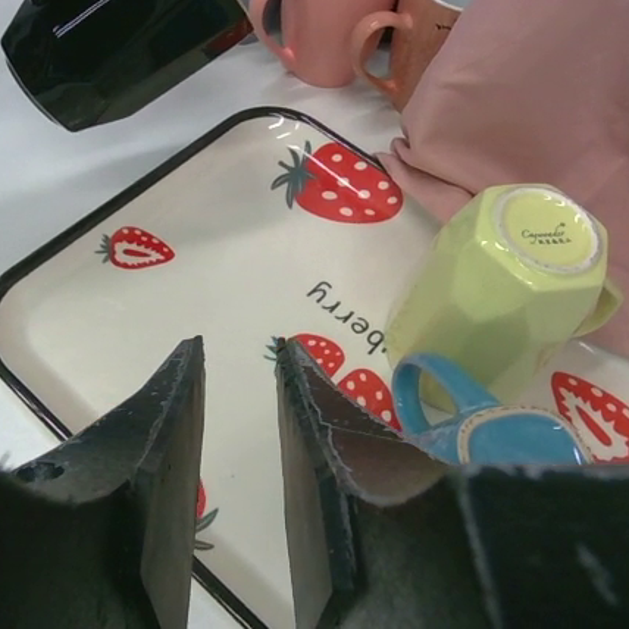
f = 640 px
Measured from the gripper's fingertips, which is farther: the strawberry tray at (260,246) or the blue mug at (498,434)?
The strawberry tray.
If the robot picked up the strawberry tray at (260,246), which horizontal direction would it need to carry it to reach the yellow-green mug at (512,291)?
Right.
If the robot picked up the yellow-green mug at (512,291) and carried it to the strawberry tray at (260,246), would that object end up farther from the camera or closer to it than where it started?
Farther.
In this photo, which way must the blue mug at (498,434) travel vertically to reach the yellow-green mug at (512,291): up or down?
Up.
